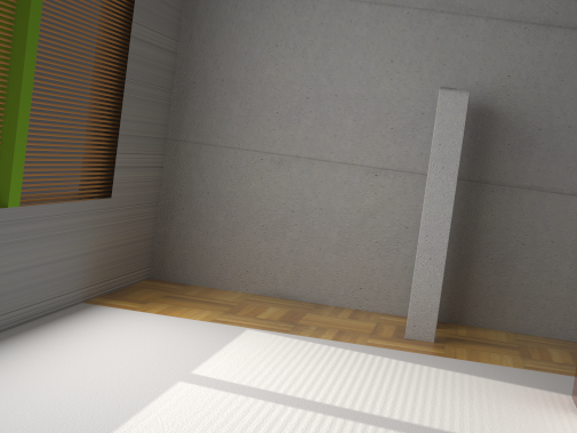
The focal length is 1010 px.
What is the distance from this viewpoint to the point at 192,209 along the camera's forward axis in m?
7.87

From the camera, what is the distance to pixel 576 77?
288 inches

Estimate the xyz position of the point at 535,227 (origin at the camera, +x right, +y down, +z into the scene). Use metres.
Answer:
(1.85, 0.09, 7.43)

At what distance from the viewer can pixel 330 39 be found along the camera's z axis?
762 cm

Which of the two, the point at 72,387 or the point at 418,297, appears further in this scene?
the point at 418,297

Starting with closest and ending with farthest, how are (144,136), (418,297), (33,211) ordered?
(33,211), (418,297), (144,136)

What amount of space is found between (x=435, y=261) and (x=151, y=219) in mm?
2331

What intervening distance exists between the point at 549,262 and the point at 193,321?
2753 millimetres

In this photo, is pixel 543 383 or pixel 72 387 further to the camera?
pixel 543 383

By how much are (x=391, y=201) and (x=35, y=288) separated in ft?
9.38

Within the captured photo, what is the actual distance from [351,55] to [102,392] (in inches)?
153

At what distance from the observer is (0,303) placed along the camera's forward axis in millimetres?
5415

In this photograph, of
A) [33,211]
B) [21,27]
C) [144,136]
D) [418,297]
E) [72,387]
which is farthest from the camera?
[144,136]

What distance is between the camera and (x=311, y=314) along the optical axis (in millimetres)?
7198

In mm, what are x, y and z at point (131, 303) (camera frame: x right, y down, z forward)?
(-1025, 573, 6797)

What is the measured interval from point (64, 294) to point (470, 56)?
11.1ft

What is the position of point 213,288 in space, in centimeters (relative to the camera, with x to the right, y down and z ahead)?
(-57, 55, 786)

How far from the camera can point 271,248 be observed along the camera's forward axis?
778 cm

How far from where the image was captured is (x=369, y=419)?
4557 mm

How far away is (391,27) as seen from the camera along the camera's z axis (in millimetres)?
7541

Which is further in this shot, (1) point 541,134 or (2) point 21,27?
(1) point 541,134

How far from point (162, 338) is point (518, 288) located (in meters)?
2.96

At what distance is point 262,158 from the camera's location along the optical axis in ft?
25.5
